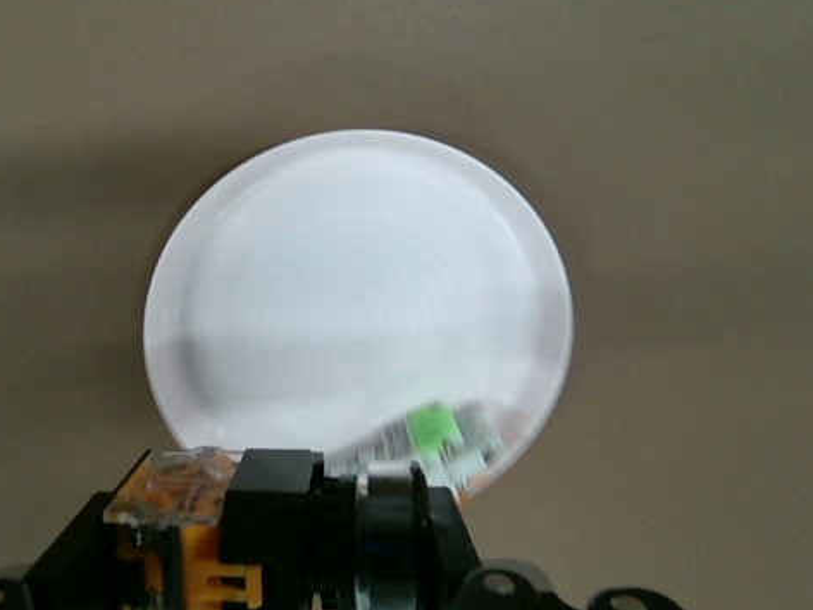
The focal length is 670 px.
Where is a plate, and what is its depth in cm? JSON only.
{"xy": [362, 276], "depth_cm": 29.1}
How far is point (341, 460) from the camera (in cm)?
31.3
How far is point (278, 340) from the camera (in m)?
0.298
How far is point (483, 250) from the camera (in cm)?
28.5
